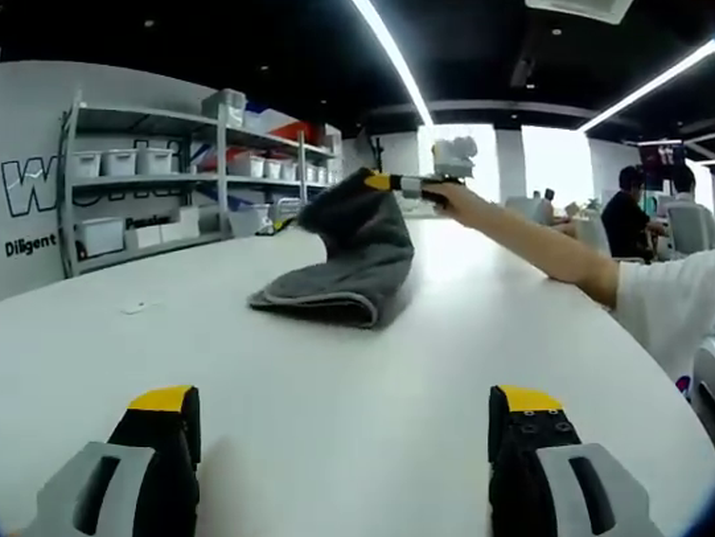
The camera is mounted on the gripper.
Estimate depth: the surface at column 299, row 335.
0.25 m
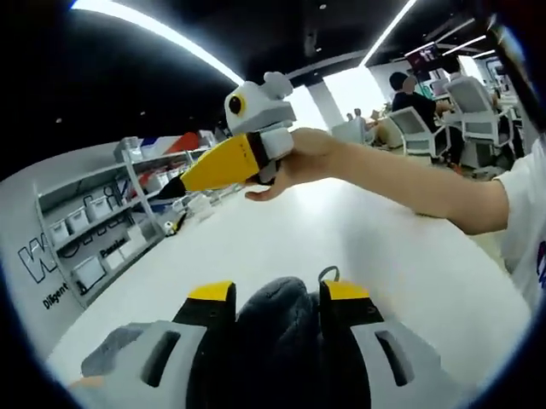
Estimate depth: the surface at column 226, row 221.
0.64 m
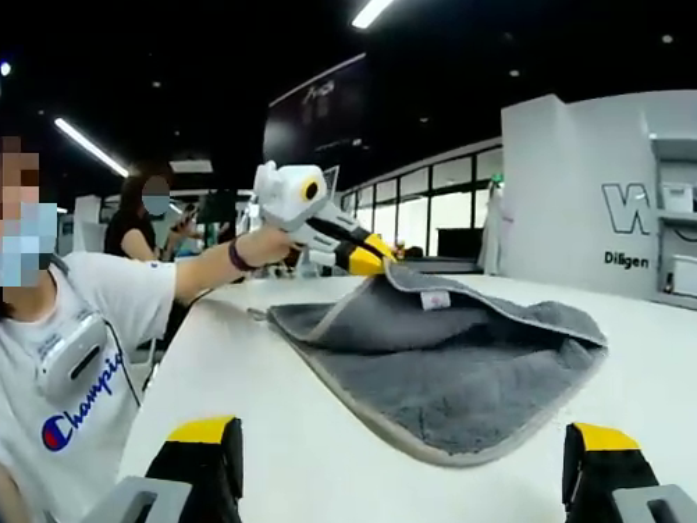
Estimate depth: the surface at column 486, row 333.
0.32 m
